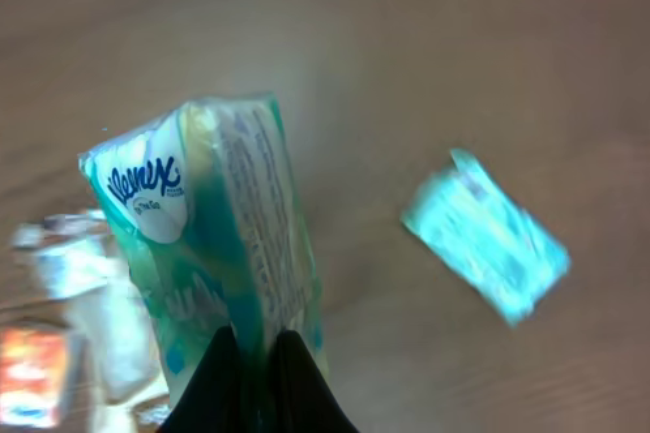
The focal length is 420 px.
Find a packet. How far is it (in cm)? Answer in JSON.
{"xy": [492, 244], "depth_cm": 33.3}
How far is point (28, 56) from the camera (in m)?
0.349
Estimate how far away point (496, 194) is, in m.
0.331
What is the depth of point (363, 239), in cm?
35.7
